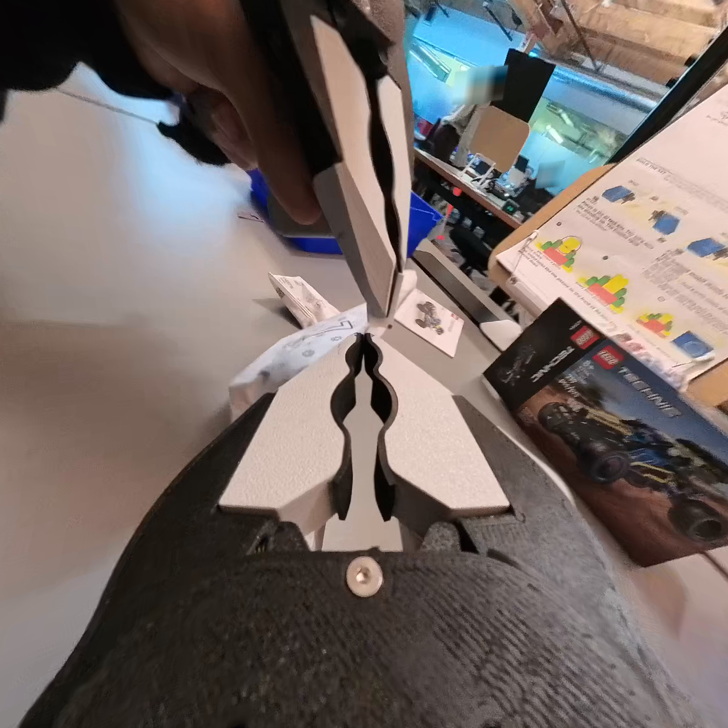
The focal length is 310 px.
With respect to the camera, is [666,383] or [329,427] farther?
[666,383]

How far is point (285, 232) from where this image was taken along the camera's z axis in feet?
0.477

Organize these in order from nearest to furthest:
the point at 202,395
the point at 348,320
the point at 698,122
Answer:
the point at 348,320 < the point at 202,395 < the point at 698,122

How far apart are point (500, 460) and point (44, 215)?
1.359 ft

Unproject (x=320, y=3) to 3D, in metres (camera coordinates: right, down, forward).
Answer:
(-0.014, -0.116, 0.098)

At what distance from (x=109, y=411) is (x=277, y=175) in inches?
7.07

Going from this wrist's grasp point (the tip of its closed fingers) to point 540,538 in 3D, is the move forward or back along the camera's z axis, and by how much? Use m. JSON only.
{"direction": "back", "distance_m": 0.094}

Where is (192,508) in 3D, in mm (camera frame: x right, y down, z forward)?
(-36, 30, 63)

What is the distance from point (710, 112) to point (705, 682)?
65.5cm

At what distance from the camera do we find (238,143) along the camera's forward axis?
0.144m

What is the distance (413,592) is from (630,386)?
1.190ft

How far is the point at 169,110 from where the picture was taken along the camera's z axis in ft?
1.985

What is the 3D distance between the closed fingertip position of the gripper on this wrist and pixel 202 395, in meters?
0.147

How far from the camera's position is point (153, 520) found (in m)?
0.061

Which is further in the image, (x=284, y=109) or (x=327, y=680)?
(x=284, y=109)

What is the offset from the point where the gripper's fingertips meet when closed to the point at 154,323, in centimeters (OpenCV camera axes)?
(-17.3, -1.9, 10.1)

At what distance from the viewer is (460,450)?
76 millimetres

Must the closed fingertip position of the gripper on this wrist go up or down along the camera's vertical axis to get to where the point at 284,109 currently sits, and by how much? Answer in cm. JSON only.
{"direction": "up", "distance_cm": 7.8}

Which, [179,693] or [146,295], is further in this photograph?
[146,295]

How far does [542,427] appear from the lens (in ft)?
1.213

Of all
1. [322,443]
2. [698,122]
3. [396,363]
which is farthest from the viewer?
[698,122]

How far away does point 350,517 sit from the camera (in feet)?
0.706

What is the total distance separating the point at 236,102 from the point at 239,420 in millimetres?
119

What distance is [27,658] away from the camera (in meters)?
0.120

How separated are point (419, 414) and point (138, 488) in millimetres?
176

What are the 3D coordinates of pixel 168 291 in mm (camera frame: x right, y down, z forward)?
(-181, -67, 283)

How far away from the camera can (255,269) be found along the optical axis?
371 millimetres
